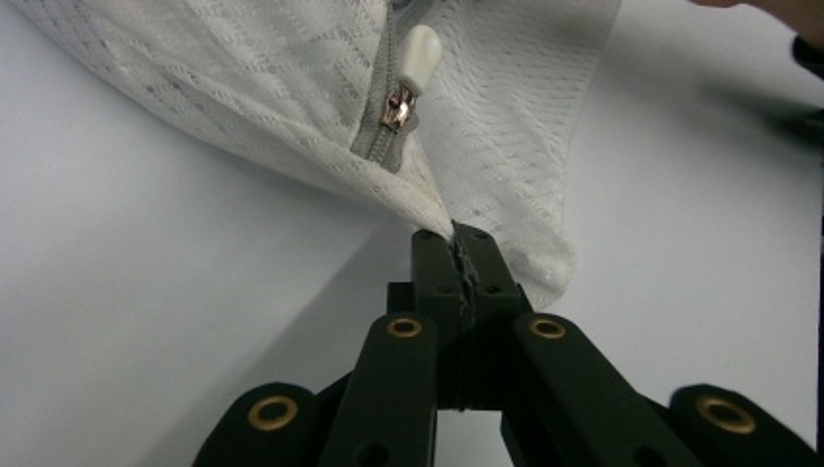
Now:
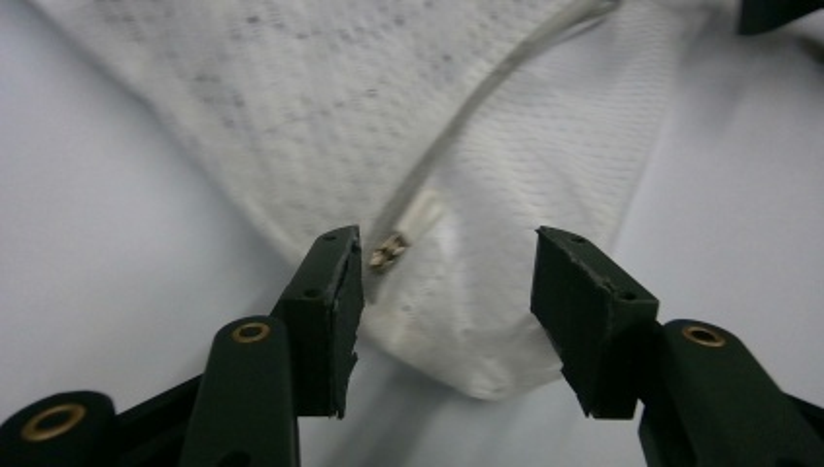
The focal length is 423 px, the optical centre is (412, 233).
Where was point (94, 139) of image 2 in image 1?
out of view
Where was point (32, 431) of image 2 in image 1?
on the gripper
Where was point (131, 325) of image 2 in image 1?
[39, 278]
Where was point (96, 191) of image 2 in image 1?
out of view
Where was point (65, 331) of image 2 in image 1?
out of view
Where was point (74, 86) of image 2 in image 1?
out of view
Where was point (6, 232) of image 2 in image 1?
out of view
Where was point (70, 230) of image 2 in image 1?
out of view
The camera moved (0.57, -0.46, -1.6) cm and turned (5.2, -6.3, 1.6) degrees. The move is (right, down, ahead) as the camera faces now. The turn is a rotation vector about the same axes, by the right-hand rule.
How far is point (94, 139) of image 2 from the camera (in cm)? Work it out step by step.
In image 1: out of view, so can't triangulate
Depth ≈ 15.4 cm
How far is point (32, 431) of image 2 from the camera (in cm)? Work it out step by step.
In image 1: it moves with the camera, so can't triangulate
Depth ≈ 5.2 cm
